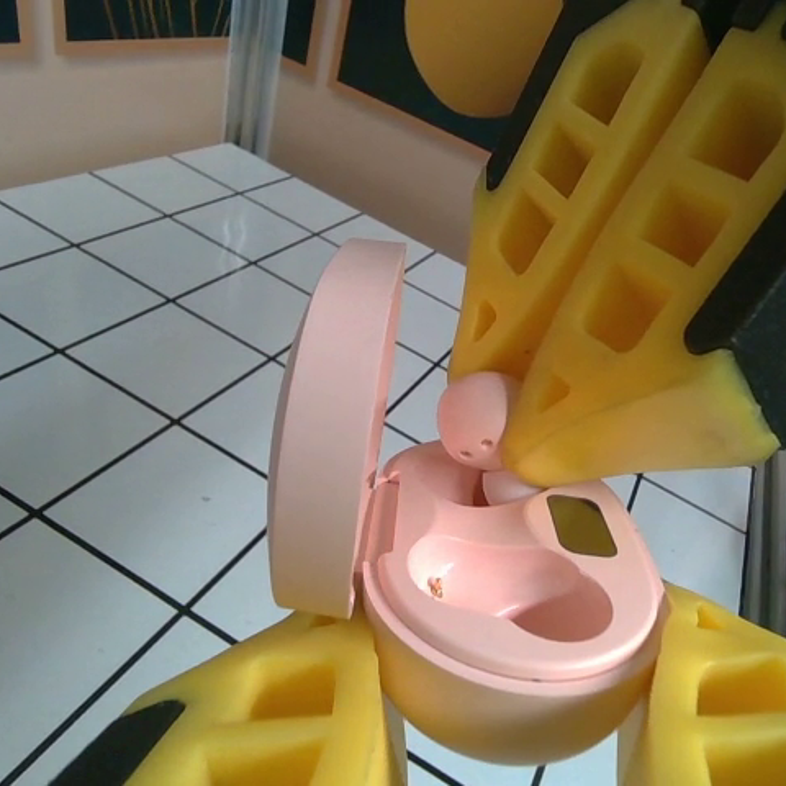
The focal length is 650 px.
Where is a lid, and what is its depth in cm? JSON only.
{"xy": [338, 369], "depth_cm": 7.2}
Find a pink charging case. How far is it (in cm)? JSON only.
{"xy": [516, 606], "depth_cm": 8.4}
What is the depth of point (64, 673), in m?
0.294
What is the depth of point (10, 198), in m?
0.553
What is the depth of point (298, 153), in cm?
81.7
